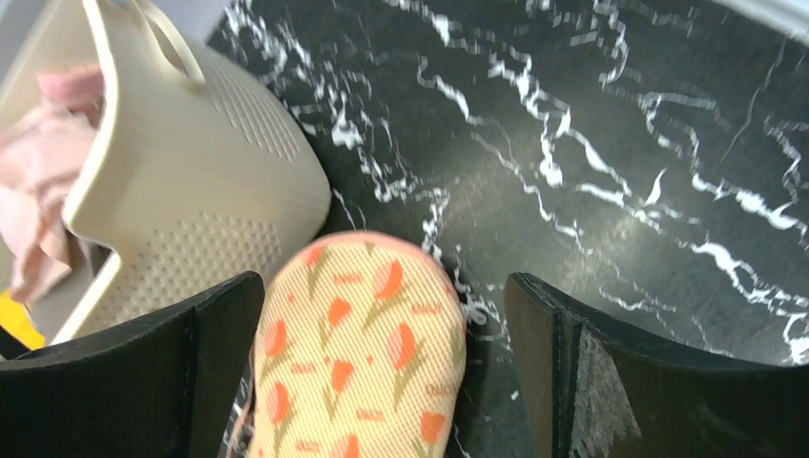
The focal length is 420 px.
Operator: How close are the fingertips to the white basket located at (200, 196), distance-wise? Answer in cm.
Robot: About 17.2cm.
